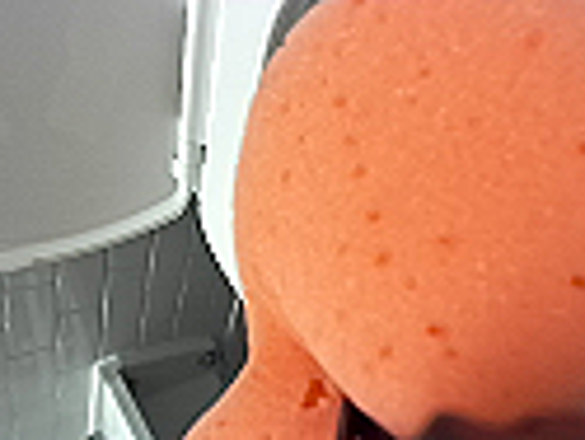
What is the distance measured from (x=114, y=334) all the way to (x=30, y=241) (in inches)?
21.86

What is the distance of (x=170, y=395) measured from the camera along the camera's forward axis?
99.0cm

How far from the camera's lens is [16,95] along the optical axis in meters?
0.335

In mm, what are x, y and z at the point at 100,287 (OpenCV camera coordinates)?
(-356, 127, 781)

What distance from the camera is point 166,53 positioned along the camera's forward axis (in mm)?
358

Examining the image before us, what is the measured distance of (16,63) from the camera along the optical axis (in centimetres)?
32.7

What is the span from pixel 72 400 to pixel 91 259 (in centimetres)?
35.3

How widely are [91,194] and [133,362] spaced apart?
62.6 centimetres

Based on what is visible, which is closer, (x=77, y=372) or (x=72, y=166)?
(x=72, y=166)

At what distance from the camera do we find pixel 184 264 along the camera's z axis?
880 mm

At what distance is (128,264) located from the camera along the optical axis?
31.26 inches

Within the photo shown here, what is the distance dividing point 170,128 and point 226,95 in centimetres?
7.0

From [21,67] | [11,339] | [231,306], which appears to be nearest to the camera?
[21,67]

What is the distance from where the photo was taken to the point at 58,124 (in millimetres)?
353

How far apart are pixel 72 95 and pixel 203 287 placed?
0.655 m

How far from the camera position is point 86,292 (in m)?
0.767

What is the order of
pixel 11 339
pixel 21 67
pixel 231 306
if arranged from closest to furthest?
pixel 21 67
pixel 11 339
pixel 231 306

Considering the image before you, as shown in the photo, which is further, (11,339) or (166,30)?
(11,339)

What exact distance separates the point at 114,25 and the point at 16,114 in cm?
10.6

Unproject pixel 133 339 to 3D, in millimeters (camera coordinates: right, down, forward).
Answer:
(-342, 258, 900)

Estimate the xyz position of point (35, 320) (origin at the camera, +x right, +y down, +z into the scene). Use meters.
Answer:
(-0.447, 0.176, 0.734)

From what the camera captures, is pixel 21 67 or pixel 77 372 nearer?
pixel 21 67

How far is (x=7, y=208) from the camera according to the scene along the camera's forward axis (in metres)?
0.355
